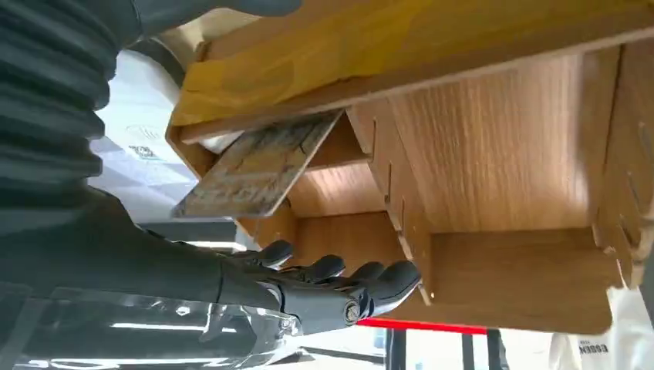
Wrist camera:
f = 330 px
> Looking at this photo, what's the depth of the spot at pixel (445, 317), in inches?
8.2in.
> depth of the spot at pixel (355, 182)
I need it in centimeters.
22.0cm.
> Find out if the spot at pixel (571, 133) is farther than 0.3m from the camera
No.
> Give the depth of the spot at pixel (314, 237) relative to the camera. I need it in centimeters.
25.4cm.
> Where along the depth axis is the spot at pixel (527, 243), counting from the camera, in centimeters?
20.4cm.
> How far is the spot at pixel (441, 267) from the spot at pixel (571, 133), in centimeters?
11.0cm.
